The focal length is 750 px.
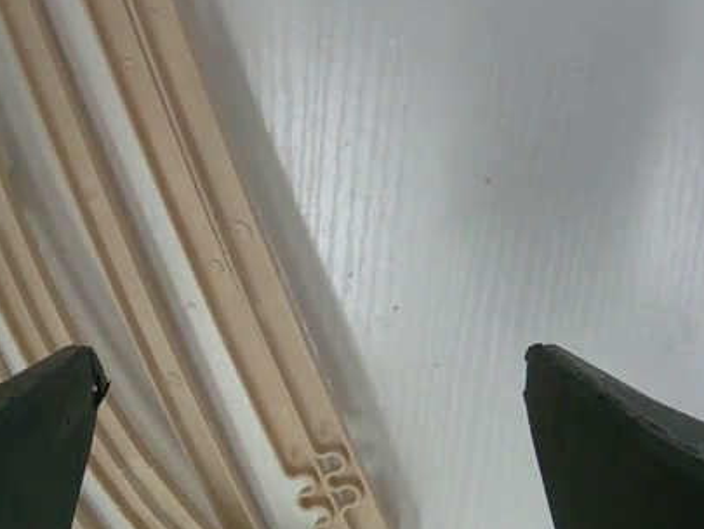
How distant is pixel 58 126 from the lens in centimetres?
29.2

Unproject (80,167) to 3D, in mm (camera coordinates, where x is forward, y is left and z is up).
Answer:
(293, 108, 38)

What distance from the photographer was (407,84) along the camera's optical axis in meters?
0.255

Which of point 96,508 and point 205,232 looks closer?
point 205,232

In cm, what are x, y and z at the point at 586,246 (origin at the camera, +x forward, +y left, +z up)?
(25.3, -7.8, 0.6)

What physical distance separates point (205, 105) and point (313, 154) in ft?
0.144

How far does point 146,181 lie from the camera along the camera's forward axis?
0.290m

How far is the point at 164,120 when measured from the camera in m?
0.276

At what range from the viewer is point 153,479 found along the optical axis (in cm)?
32.0

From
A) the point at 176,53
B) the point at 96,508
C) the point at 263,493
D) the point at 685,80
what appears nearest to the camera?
the point at 685,80

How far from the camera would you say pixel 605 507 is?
111 mm

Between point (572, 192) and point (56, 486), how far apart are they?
186 millimetres

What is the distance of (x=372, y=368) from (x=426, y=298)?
1.40 inches

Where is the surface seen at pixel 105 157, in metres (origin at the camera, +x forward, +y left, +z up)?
(0.292, 0.097, 0.042)

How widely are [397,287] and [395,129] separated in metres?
0.057

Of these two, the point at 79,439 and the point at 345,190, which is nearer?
the point at 79,439

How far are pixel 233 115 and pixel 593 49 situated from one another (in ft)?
0.410

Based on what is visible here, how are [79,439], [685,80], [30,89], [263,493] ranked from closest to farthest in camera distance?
1. [79,439]
2. [685,80]
3. [30,89]
4. [263,493]

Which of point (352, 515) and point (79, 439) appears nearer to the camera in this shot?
point (79, 439)

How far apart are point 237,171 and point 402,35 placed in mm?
78

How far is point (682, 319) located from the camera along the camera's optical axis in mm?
251

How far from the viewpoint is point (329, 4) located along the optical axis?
0.839 ft

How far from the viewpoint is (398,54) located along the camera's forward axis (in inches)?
9.99
